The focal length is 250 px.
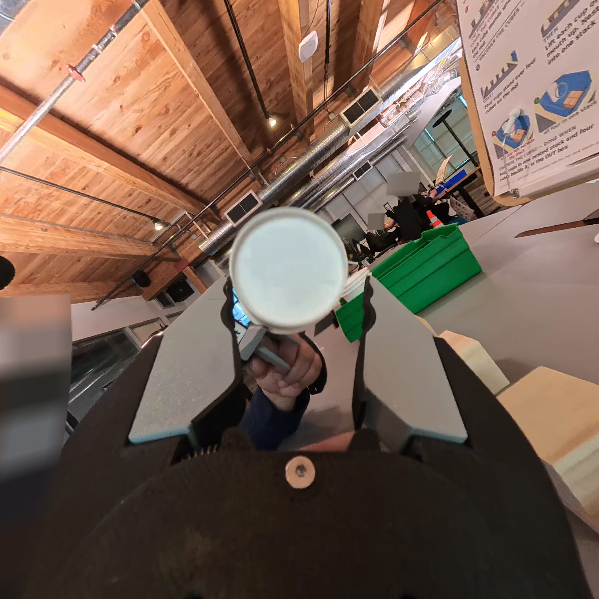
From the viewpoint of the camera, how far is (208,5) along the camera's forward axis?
89.02 inches

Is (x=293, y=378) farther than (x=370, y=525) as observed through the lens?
Yes

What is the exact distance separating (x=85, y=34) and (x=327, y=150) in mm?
3620

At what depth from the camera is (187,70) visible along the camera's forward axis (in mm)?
2223

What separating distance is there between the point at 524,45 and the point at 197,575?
45.8 centimetres

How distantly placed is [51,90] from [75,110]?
0.25 meters

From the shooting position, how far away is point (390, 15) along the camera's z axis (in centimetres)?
391.2

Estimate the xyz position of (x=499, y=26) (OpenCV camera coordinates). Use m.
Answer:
(0.226, -0.307, 0.283)

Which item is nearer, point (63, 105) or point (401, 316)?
point (401, 316)

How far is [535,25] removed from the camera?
24.9 centimetres

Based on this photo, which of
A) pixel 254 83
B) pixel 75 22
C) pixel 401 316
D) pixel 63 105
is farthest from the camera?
pixel 254 83

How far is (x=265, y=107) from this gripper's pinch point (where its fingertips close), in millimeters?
4733

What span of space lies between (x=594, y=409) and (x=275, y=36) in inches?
167.66

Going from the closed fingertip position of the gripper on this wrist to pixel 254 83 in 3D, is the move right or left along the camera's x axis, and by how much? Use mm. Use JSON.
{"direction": "left", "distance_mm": 568}

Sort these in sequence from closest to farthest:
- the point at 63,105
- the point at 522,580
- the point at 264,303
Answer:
1. the point at 522,580
2. the point at 264,303
3. the point at 63,105

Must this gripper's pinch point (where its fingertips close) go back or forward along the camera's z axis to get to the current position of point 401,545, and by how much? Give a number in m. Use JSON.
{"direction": "back", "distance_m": 0.112}

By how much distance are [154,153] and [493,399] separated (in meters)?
4.17

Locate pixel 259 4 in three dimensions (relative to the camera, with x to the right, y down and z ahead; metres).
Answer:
(-0.409, -2.987, 2.545)

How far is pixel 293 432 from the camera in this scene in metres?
0.42

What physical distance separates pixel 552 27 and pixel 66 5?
9.597 ft

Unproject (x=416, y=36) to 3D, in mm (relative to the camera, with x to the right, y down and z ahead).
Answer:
(2045, -4587, 4375)

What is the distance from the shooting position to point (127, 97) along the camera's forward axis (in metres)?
2.47

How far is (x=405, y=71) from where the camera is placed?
4.28 metres

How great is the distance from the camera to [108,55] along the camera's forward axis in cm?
209.6

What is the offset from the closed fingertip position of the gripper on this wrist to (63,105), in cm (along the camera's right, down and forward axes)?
(-206.5, -168.2, 204.6)

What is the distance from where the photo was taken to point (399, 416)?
0.06 metres
